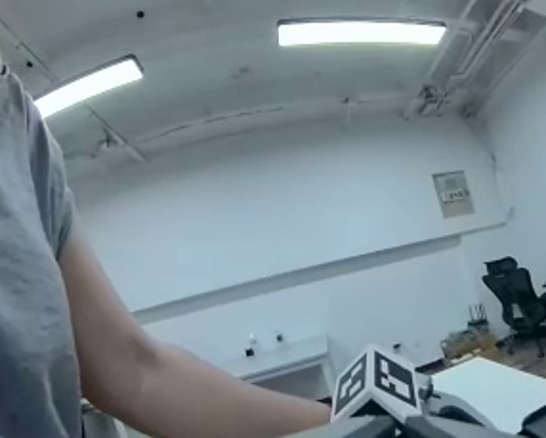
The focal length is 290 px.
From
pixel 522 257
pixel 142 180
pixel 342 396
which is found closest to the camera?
pixel 342 396

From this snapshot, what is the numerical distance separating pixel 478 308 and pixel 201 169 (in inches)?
135.44

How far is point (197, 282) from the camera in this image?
3047 millimetres

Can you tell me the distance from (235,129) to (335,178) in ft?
3.92

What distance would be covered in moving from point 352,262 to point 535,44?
293.0cm

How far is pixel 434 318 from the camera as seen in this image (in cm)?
262.5

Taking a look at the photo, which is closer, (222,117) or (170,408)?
(170,408)

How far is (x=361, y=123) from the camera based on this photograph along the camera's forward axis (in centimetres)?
321.0

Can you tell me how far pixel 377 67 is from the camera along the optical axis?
9.187 feet

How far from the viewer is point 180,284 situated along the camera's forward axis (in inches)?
120.81

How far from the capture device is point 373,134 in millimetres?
3159

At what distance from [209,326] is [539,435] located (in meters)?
3.03

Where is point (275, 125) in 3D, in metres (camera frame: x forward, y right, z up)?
(3.314, -0.001, 1.028)

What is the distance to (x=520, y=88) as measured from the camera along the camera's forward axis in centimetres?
218.7

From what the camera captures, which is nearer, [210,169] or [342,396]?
[342,396]

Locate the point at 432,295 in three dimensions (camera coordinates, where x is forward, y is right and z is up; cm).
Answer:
(268.3, 166.7, -80.5)

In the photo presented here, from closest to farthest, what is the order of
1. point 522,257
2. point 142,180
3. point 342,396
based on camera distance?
point 342,396 < point 522,257 < point 142,180

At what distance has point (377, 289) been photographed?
9.147ft

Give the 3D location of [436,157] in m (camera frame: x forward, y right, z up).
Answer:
(2.998, 1.816, 0.785)

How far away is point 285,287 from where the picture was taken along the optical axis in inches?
115.43

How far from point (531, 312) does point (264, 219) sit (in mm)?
2796

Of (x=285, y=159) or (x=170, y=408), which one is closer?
(x=170, y=408)

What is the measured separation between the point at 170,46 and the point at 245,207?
62.37 inches
